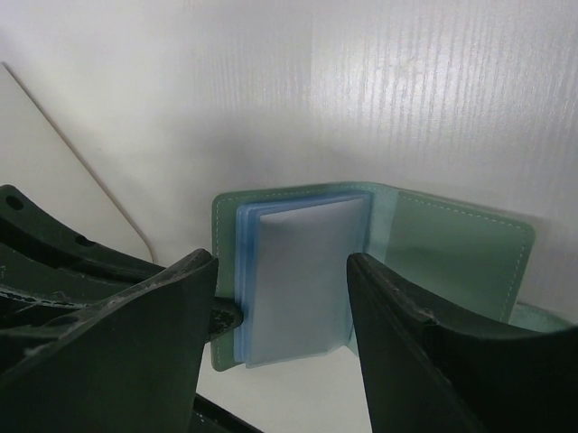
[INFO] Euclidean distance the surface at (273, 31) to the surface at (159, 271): 14.8 cm
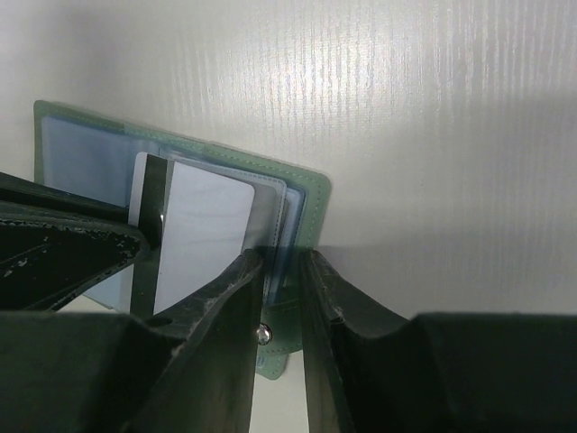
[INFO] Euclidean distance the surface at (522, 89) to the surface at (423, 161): 3.7 cm
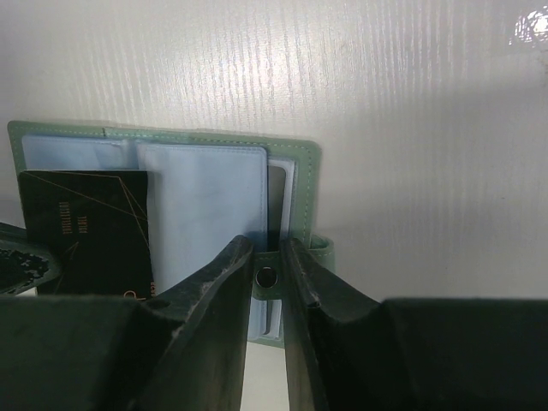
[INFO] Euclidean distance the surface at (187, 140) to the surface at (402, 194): 9.9 cm
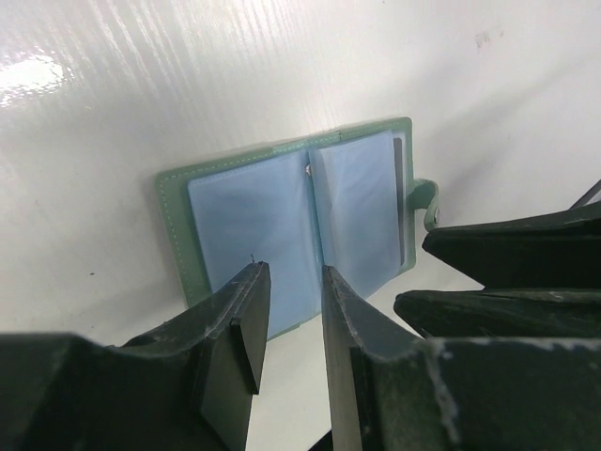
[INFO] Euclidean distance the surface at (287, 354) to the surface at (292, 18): 18.4 cm
